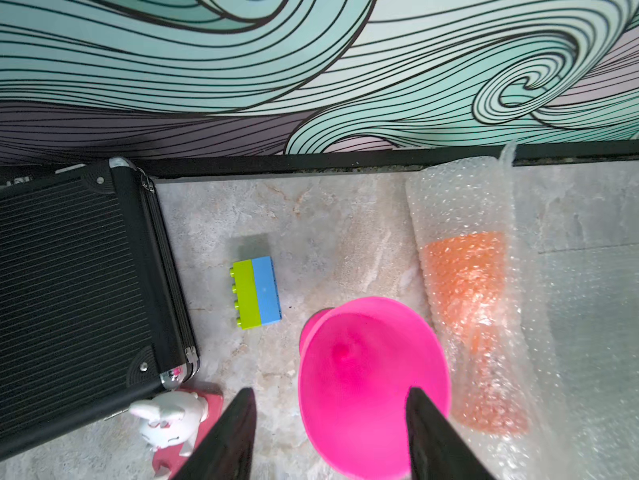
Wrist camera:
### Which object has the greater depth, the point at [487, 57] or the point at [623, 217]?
The point at [623, 217]

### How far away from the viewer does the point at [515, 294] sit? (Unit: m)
Approx. 0.246 m

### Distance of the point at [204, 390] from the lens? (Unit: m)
Approx. 0.280 m

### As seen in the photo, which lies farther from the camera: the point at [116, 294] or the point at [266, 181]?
The point at [266, 181]

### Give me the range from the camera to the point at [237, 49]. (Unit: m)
Approx. 0.230 m

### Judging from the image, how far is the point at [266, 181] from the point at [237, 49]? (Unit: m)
Approx. 0.134 m

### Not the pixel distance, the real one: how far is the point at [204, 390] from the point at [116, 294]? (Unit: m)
Approx. 0.124 m

